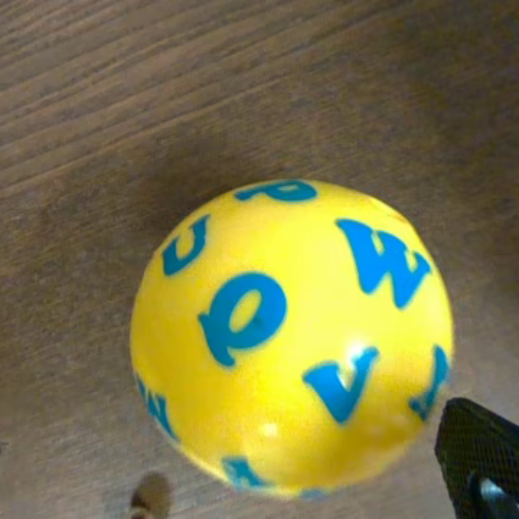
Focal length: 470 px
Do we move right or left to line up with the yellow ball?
The yellow ball? right.
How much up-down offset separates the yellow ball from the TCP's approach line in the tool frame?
Looks like 27 millimeters up.
